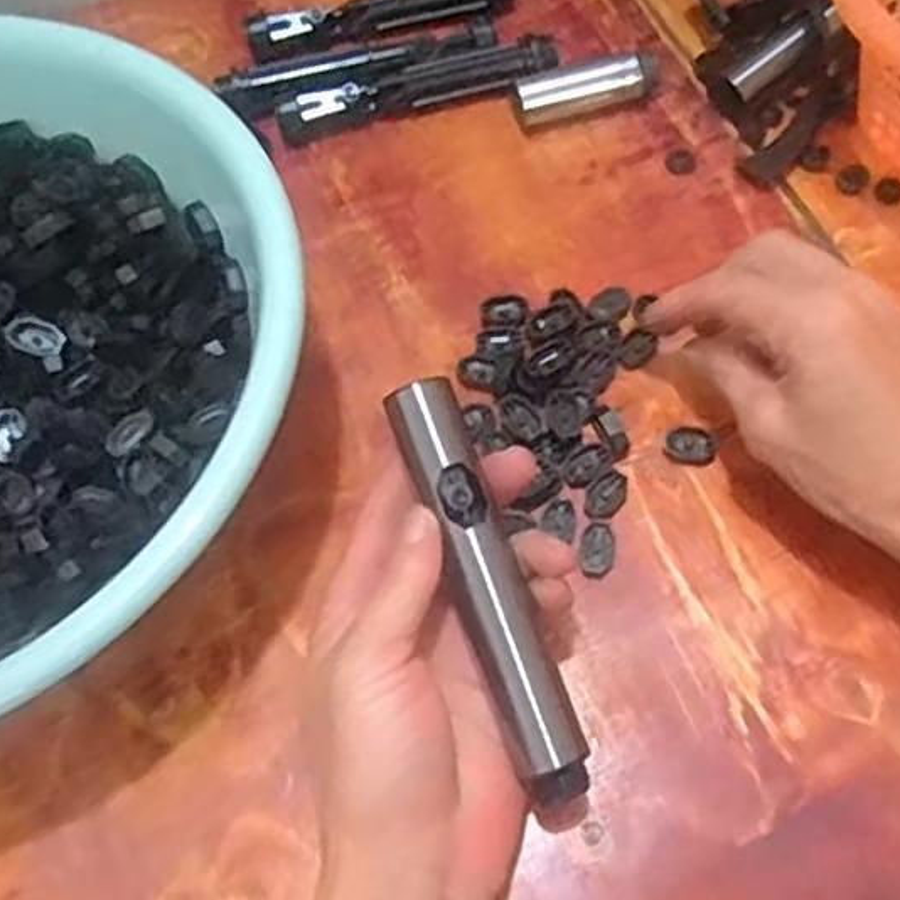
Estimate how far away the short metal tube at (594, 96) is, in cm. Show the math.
Endpoints: (515, 107), (658, 71)
True size ≈ 7.5 cm
Size in pixels = sqrt((658 - 515)^2 + (107 - 71)^2) = 147 px
Focal length ≈ 1020 px
Depth = focal length * true size / size in pixels = 1020 * 7.5 / 147 = 52.0 cm
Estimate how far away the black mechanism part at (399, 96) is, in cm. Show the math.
Endpoints: (277, 127), (557, 50)
True size ≈ 14.7 cm
Size in pixels = sqrt((557 - 277)^2 + (127 - 50)^2) = 290 px
Depth = focal length * true size / size in pixels = 1020 * 14.7 / 290 = 51.7 cm
